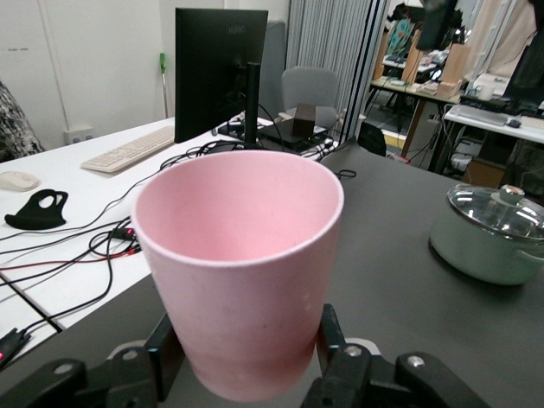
Query: What's the z-distance of point (117,99) from the camera? (in cm) Format: JSON
Result: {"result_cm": 233.5}
Query: How far away from the viewer does point (96,40) sit? (in cm) Format: JSON
Result: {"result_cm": 207.9}
Query: Need to know the nearer one: point (30,49) or point (182,35). Format: JSON
Result: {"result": "point (182,35)"}
